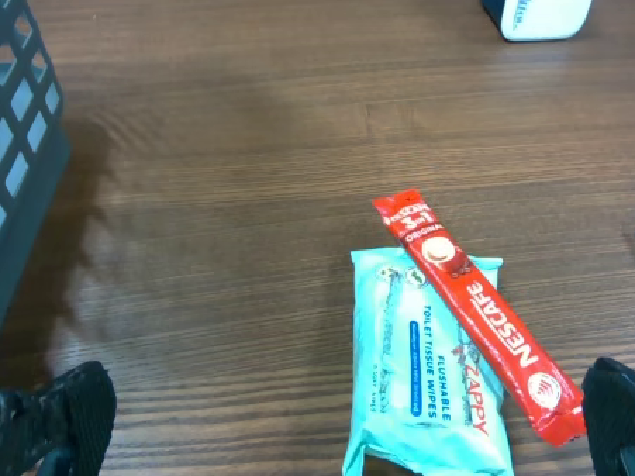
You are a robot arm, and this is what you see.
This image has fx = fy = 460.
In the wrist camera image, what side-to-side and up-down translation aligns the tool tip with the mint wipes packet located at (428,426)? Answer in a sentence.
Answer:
Correction is 33 mm right and 86 mm down.
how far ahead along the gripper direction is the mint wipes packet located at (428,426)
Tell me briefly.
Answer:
62 mm ahead.
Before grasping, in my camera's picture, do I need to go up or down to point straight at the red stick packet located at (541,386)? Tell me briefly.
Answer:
Down.
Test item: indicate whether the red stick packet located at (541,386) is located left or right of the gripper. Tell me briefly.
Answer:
Looks like right.
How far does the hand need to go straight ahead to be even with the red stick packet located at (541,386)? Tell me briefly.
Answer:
About 78 mm.
